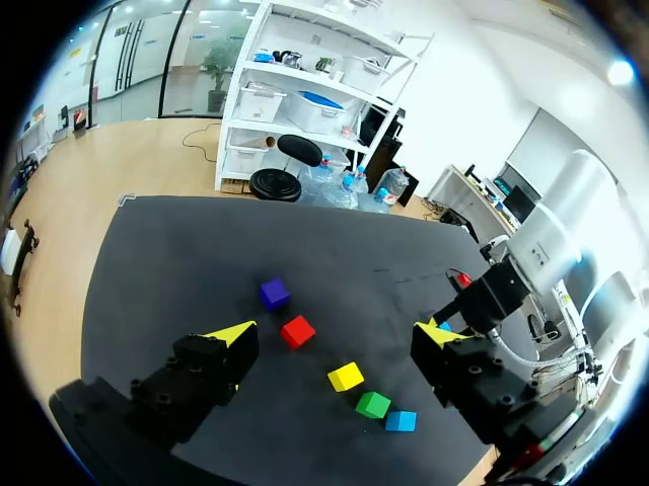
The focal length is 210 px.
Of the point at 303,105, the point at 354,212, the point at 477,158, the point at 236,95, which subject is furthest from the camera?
the point at 477,158

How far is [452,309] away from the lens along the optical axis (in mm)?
285

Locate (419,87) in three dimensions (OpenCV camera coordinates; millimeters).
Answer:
(858, -1622, 1585)

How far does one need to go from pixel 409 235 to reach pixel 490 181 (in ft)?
9.798

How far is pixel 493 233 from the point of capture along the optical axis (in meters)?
2.461

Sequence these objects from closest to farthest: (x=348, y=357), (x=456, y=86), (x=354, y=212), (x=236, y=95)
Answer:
(x=348, y=357), (x=354, y=212), (x=236, y=95), (x=456, y=86)

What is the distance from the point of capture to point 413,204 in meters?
2.543

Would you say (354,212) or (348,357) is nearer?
(348,357)

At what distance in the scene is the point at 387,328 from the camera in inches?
13.25

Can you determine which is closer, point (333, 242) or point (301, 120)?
point (333, 242)

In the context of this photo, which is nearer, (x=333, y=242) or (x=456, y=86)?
(x=333, y=242)

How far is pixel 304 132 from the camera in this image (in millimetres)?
1285

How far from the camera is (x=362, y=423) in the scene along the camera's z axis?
0.212 m

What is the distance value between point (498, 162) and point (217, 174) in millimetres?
3562

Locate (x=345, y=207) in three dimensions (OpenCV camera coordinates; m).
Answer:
(0.065, -0.246, 1.281)

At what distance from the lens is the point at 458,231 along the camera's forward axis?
0.784 metres

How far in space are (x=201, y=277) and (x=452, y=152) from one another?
2.882 m

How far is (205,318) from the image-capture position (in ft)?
0.752

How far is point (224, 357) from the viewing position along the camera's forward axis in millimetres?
69

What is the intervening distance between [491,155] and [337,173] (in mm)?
2521

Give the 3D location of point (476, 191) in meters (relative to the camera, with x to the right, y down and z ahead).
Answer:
(1.679, -0.661, 2.071)

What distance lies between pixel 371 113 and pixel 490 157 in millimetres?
2018

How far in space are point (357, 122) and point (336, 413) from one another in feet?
6.701
